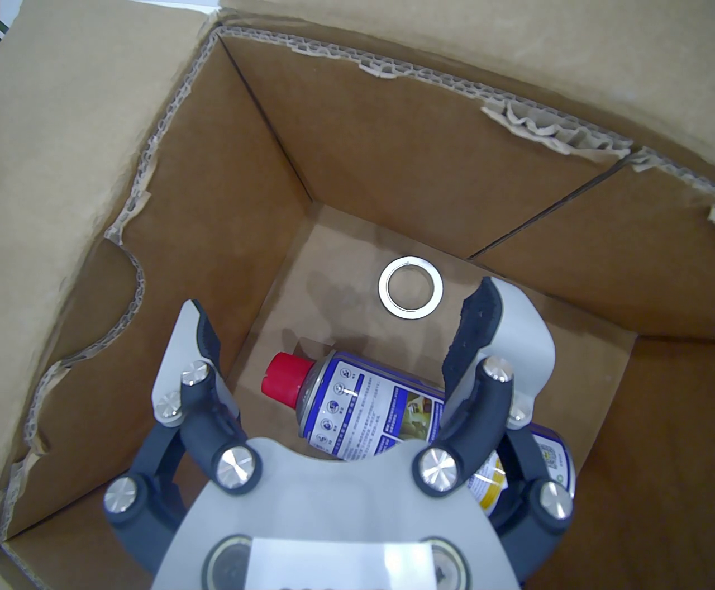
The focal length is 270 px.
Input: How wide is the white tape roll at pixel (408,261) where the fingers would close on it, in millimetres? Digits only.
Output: 52
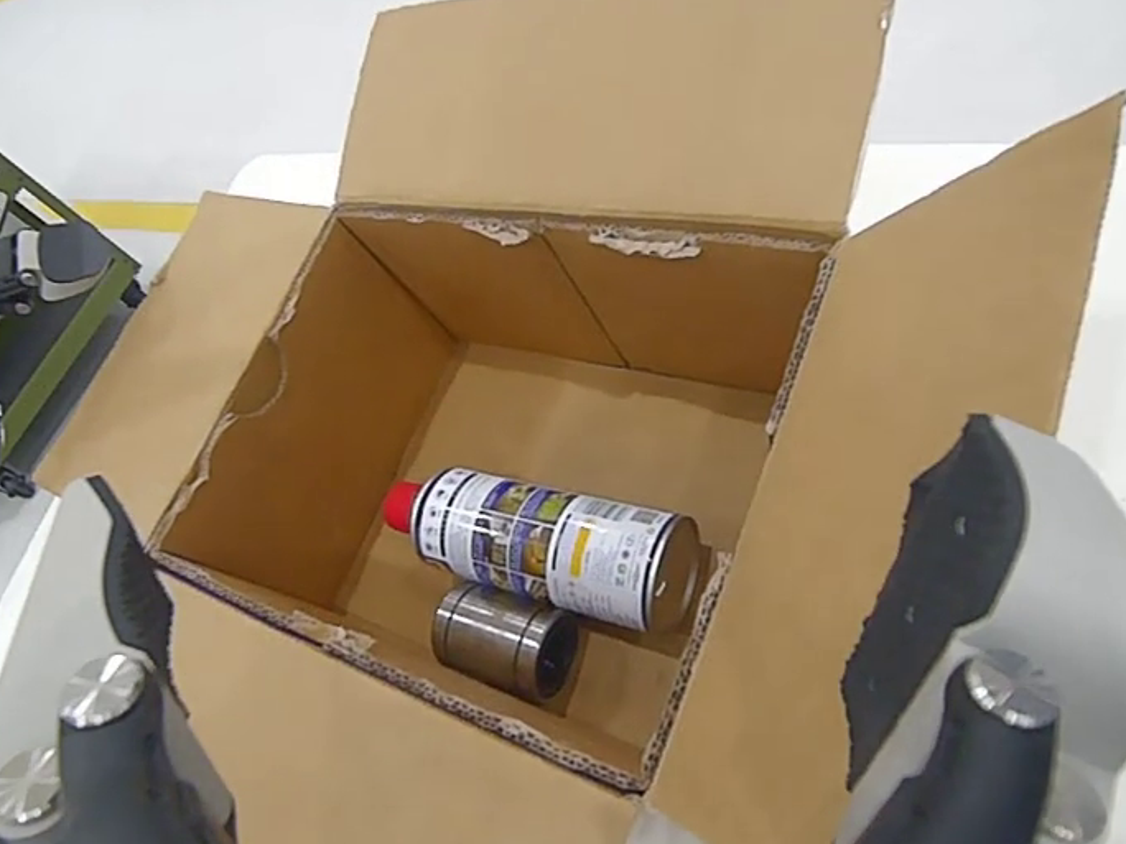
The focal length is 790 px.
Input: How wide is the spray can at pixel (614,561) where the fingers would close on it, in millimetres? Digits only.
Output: 61
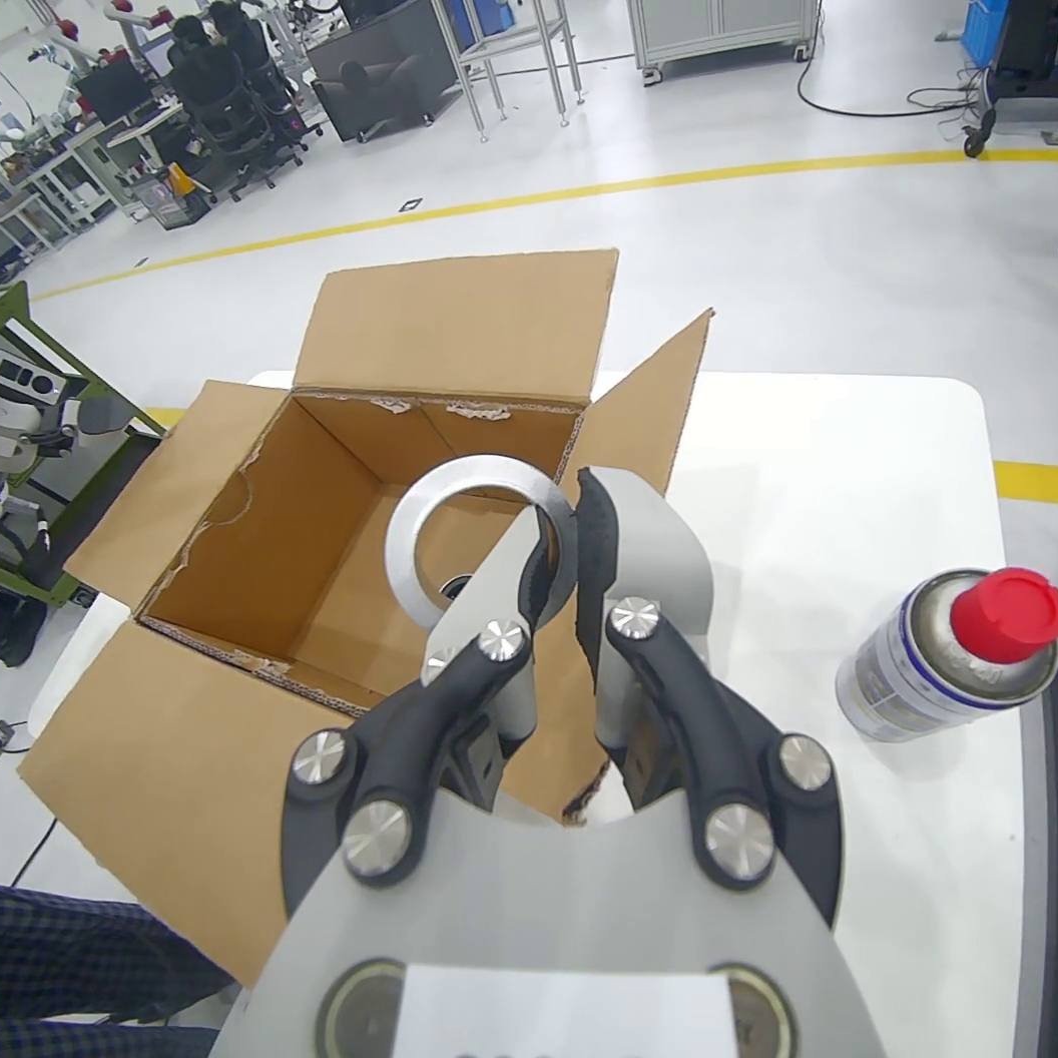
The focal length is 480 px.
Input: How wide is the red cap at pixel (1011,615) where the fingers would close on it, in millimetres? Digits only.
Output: 40
